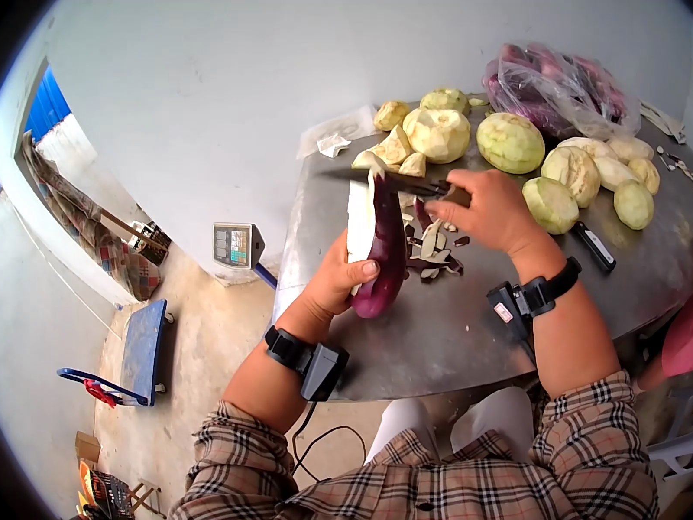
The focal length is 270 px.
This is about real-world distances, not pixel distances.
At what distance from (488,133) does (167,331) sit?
213.0 centimetres

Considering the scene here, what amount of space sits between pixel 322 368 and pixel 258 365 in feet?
0.251

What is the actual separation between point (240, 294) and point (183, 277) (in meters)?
0.811

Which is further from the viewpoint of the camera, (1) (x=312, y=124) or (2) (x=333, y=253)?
(1) (x=312, y=124)

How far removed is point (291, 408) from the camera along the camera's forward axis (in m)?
0.276

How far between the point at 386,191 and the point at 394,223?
0.033 m

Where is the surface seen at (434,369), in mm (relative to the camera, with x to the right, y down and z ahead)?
(103, 132, 285)

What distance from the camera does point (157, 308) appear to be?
5.312 ft

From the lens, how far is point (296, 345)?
0.283 meters

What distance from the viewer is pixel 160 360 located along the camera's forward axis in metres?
1.448

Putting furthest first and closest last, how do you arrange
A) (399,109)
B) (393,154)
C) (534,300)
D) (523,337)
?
(399,109) → (393,154) → (523,337) → (534,300)

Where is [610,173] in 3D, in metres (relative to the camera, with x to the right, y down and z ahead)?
(0.504, -0.170, 0.295)

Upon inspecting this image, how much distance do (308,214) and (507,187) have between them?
38.0 cm

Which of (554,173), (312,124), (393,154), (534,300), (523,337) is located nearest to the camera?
(534,300)

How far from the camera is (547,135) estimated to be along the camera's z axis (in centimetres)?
41.5

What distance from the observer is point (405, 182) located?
0.835ft

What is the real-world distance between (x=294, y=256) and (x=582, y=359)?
1.463ft

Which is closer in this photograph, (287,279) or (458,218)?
(458,218)

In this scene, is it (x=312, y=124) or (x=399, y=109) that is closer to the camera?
(x=399, y=109)

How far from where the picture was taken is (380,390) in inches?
11.51

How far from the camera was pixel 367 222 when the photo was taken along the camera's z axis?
25.2 cm

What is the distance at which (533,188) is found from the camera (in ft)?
1.029

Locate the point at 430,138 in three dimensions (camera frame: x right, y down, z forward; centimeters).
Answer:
(15.3, -22.6, 43.8)
